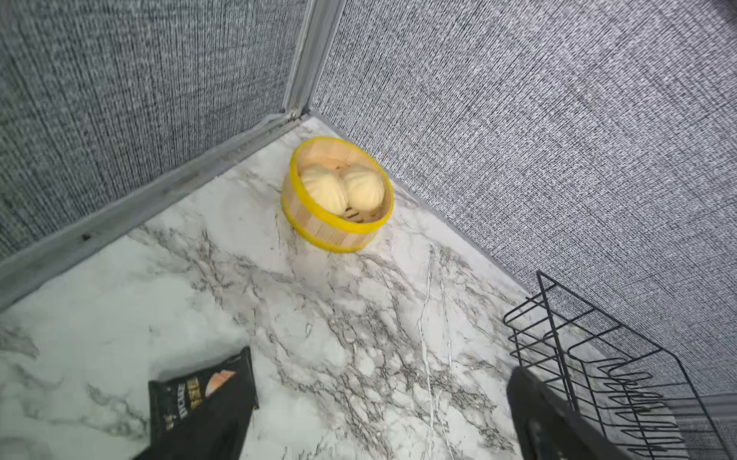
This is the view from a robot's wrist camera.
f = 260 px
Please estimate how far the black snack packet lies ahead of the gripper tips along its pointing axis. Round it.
7 cm
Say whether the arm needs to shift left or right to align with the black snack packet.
left
